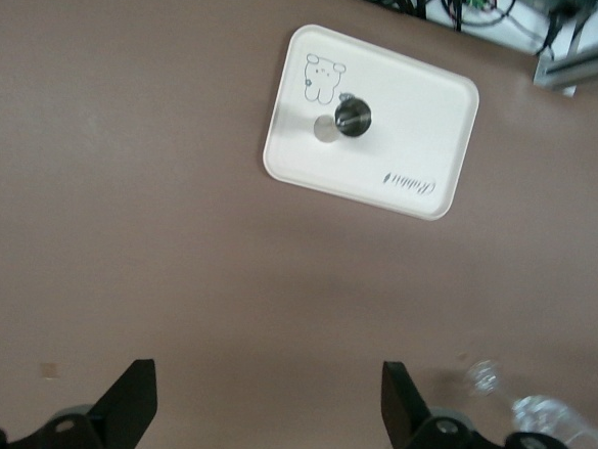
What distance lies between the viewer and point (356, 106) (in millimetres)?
472

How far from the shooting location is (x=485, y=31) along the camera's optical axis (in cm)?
62.5

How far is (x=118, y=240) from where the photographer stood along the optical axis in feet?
1.78

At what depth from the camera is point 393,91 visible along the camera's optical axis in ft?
1.96

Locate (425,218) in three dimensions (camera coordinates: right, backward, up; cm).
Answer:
(20.2, -63.4, 0.9)

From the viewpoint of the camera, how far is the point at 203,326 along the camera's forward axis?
581 millimetres

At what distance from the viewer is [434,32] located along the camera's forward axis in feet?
1.98

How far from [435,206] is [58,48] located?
57.4cm

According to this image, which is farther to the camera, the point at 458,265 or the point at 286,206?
the point at 458,265

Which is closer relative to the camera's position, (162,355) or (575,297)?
(162,355)

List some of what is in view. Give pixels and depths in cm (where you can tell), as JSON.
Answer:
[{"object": "glass", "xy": [536, 411]}, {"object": "bottle", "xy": [352, 116], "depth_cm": 47.2}, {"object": "tray", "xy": [413, 140], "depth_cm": 61.5}]

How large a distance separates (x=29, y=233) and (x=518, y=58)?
0.77 m

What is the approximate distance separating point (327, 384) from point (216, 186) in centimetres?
35.9

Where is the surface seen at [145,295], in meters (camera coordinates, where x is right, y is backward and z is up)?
(-0.219, -0.559, -0.101)

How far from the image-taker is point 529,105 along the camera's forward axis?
0.65 metres

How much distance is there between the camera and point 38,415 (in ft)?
1.79

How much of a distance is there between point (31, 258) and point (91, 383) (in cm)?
19.6

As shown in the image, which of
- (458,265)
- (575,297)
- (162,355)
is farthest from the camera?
(575,297)
